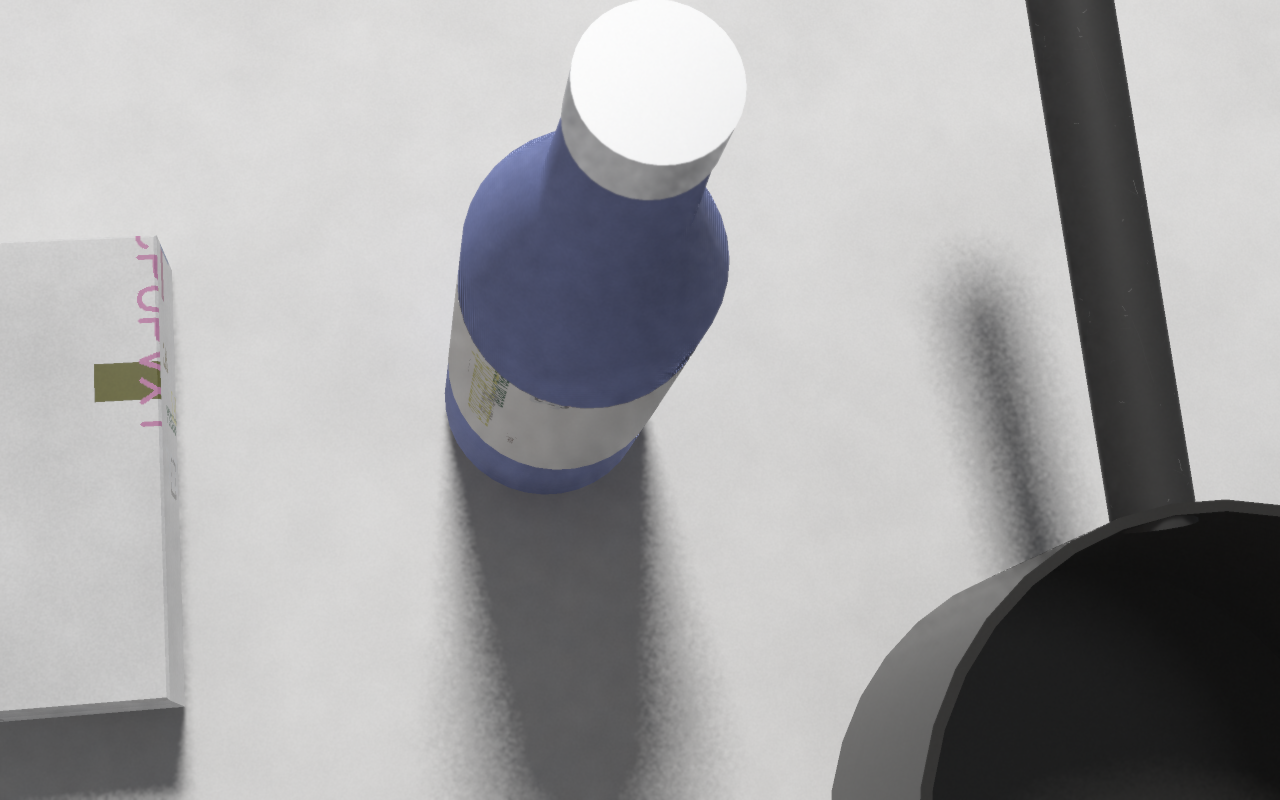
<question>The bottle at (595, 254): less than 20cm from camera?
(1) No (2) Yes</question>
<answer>1</answer>
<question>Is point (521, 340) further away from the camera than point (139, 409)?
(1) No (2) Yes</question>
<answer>1</answer>
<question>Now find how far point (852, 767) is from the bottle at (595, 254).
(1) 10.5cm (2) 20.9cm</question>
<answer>2</answer>
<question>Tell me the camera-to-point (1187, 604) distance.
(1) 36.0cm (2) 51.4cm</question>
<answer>2</answer>
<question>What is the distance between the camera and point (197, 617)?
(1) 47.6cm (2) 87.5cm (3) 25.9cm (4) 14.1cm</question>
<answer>1</answer>
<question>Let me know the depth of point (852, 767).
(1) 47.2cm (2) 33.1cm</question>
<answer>1</answer>
